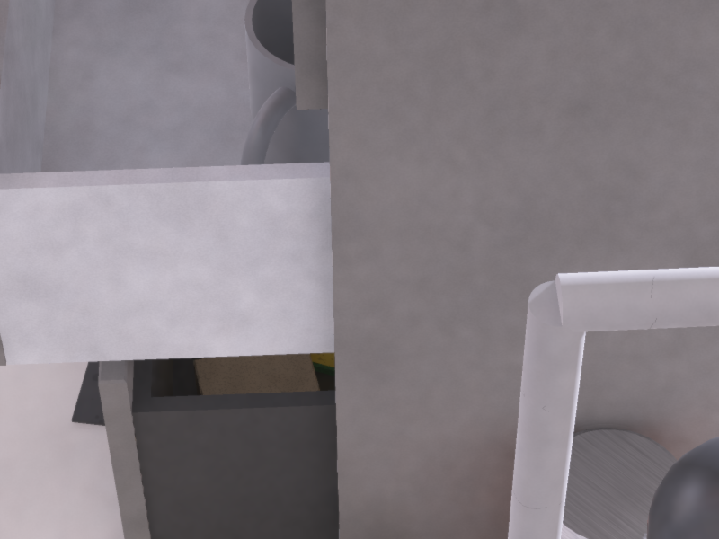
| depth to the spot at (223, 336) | 84 cm |
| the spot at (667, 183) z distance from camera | 76 cm |
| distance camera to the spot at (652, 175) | 75 cm |
